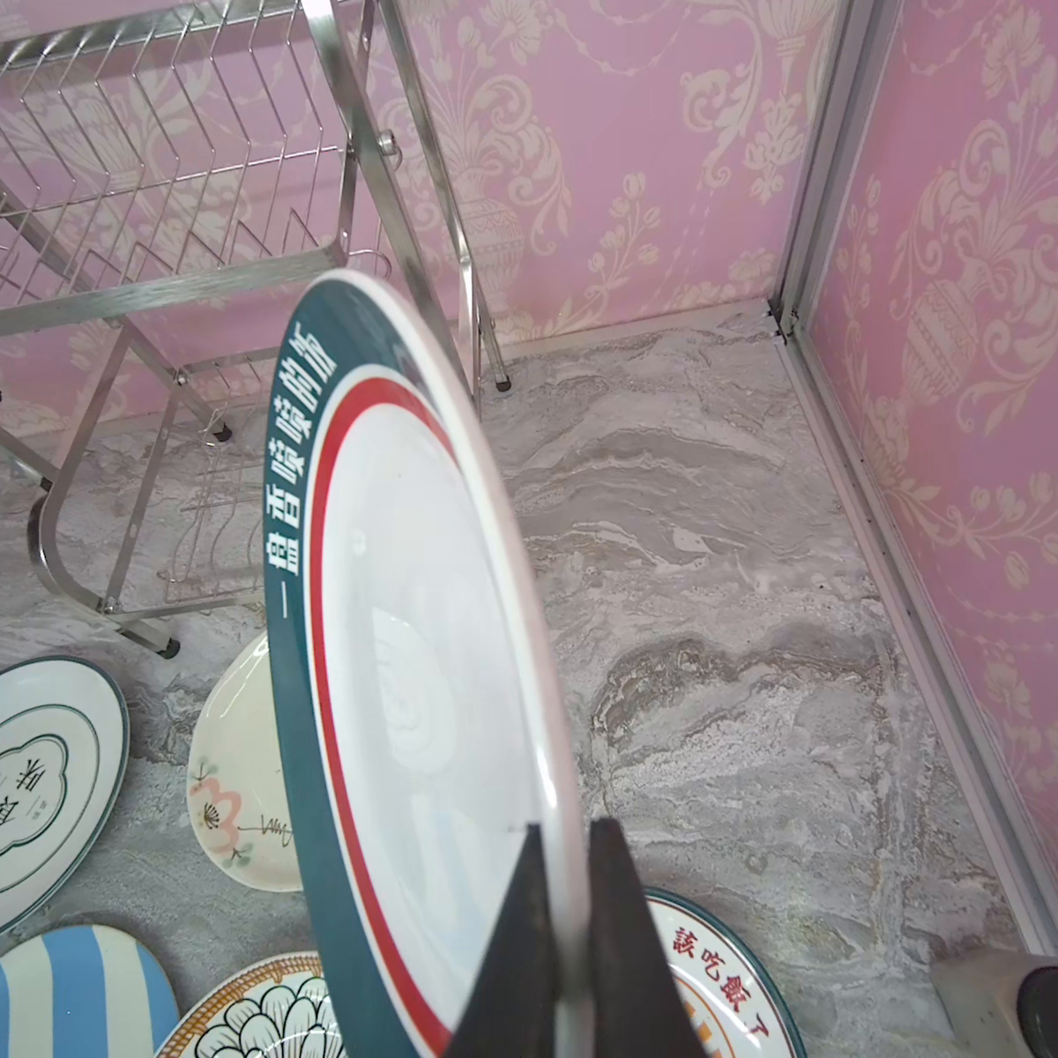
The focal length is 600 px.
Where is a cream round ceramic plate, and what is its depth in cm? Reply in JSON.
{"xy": [238, 795], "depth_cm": 45.7}
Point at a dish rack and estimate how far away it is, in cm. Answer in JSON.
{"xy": [161, 148], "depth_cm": 48.0}
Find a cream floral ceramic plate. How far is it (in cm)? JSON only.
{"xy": [267, 1011], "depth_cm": 38.1}
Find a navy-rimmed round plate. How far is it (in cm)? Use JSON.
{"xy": [3, 787], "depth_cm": 48.4}
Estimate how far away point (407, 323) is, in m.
0.105
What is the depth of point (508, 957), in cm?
6.7
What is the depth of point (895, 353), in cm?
52.3
